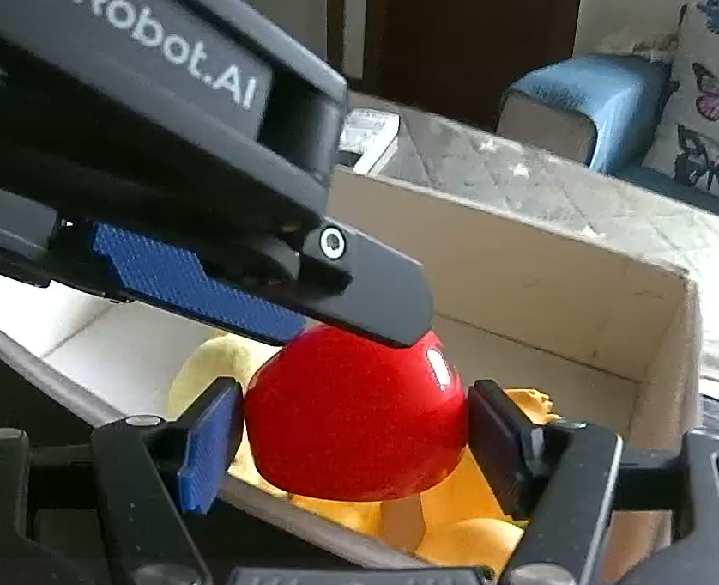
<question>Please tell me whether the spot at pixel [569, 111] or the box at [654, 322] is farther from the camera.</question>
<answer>the spot at pixel [569, 111]</answer>
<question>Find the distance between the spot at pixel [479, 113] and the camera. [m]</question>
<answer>approximately 2.350 metres</answer>
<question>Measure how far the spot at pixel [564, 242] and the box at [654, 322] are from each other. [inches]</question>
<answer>approximately 2.3 inches</answer>
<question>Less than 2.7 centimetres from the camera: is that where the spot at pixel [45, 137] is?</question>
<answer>no</answer>
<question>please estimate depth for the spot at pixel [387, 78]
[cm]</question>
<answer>approximately 249.6 centimetres</answer>
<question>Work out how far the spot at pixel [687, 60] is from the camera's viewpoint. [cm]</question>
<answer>approximately 134.6 centimetres</answer>
